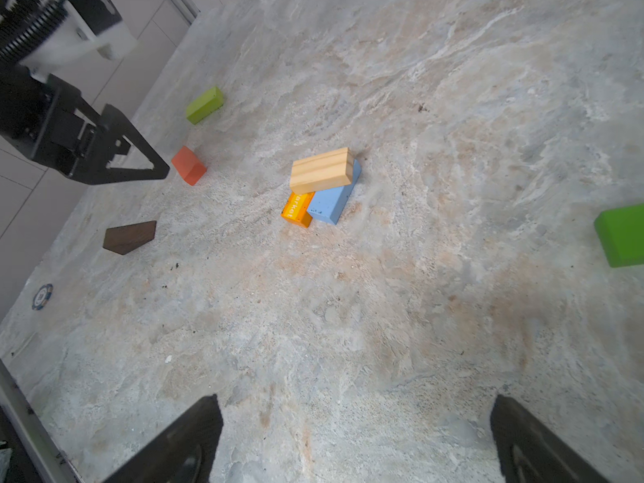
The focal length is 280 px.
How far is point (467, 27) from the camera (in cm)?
29.0
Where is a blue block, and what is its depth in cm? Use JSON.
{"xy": [334, 199], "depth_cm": 25.8}
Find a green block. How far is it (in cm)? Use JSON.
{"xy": [638, 234], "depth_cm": 16.1}
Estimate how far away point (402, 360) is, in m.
0.200
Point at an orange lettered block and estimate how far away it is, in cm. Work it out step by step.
Location: (298, 209)
Edges: (293, 224), (305, 193)
Size in the image = sqrt((305 - 293)^2 + (224 - 193)^2) = 33 px
Physical size ≈ 3.1 cm
Depth = focal length * physical size / size in the image = 280 * 3.1 / 33 = 26.3 cm
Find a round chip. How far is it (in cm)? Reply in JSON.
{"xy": [42, 296], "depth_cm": 43.7}
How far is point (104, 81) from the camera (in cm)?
56.5
